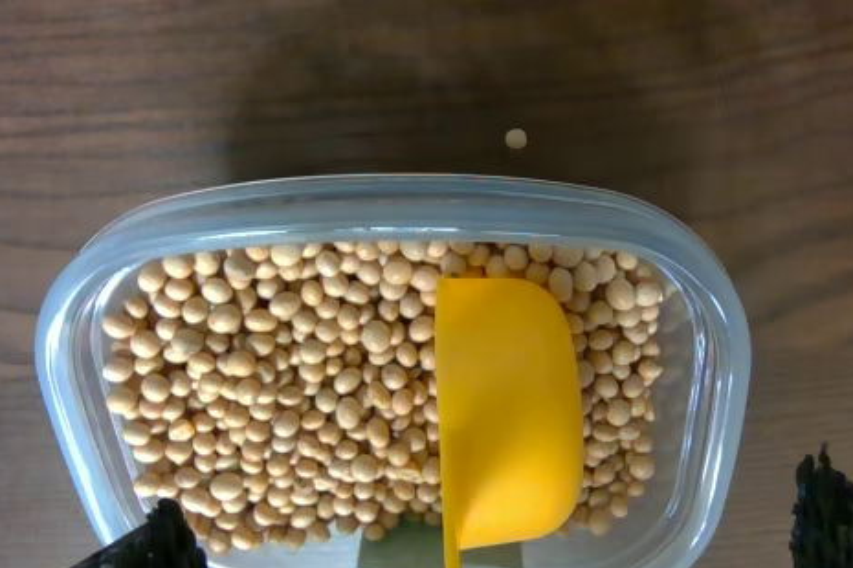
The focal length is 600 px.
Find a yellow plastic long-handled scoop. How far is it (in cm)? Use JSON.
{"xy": [507, 367], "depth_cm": 13.4}
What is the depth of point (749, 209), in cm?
19.0
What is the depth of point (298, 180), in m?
0.122
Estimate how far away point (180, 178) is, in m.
0.184
